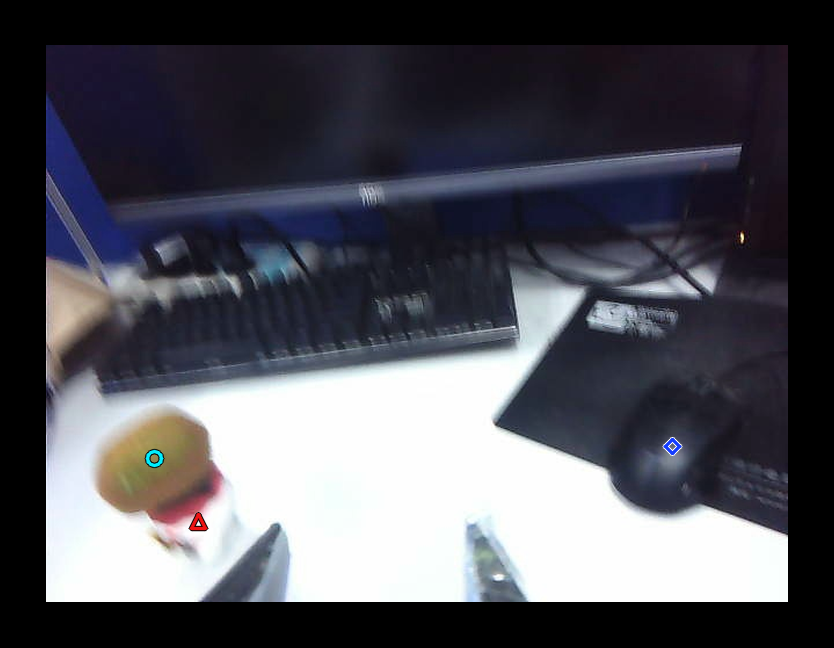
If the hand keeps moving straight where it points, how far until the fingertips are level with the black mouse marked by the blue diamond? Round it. 7 inches
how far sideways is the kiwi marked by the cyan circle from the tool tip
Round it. left 6 inches
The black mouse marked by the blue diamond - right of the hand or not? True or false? true
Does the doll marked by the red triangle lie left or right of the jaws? left
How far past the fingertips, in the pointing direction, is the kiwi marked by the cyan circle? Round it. 7 inches
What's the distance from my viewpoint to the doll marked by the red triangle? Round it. 14 inches
